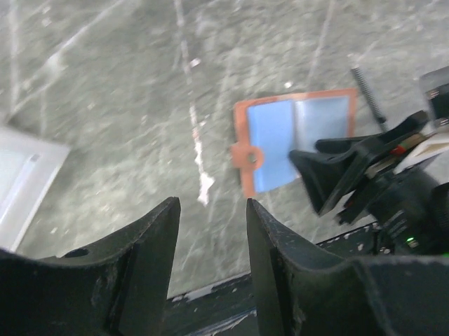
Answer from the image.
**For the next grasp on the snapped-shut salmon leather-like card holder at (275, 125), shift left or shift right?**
Right

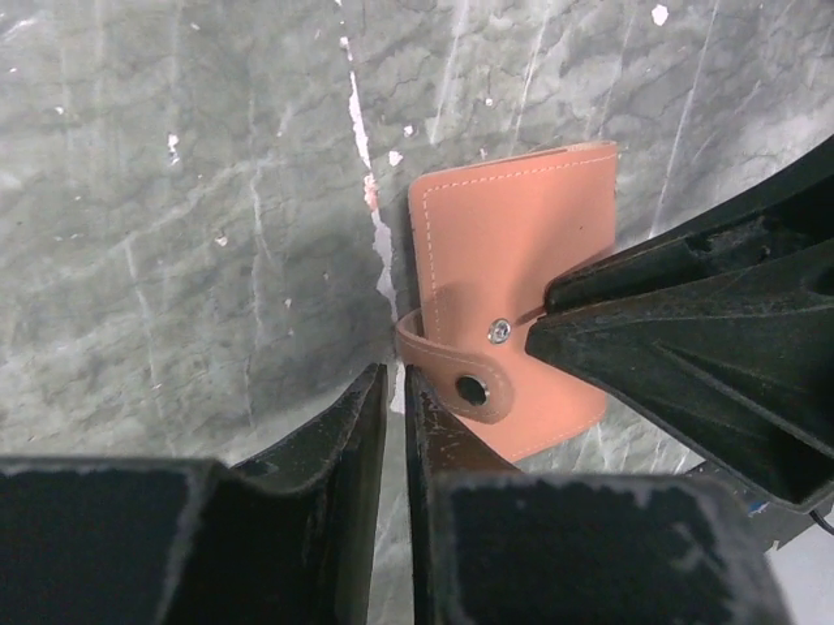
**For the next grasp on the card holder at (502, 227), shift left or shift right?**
Right

